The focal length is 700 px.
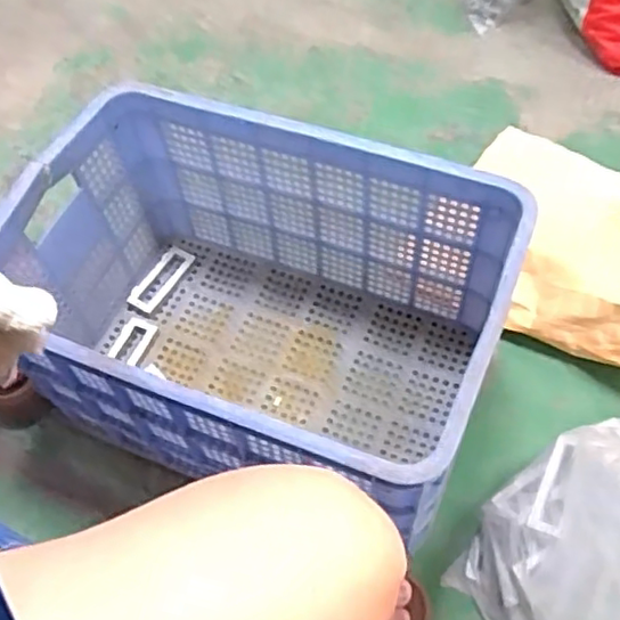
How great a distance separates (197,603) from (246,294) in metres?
0.709

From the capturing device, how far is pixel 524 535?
739 millimetres

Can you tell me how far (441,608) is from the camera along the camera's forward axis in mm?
785

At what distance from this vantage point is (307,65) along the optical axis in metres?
1.261

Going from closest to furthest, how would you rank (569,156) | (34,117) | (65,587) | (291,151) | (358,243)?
1. (65,587)
2. (291,151)
3. (358,243)
4. (569,156)
5. (34,117)

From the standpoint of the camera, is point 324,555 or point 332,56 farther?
point 332,56

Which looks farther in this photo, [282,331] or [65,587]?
[282,331]

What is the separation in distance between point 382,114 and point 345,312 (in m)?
0.418

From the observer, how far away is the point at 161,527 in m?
0.362

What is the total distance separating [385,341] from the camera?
96.0cm

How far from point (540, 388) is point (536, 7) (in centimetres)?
78.6

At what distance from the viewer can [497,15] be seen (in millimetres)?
1332

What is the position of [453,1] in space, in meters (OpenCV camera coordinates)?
(0.270, -0.582, 1.347)

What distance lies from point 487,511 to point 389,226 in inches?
13.81

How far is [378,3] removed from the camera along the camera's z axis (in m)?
1.379

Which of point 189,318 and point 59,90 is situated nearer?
point 189,318

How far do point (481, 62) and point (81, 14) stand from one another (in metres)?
0.767

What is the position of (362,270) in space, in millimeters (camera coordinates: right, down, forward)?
(72, -54, 965)

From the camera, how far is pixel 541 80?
3.998 feet

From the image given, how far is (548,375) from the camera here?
0.936 meters

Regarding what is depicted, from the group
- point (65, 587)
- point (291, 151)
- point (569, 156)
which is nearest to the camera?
point (65, 587)

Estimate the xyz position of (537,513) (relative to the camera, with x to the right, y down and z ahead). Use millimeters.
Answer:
(242, 217, 747)

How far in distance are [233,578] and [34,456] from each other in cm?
65.3
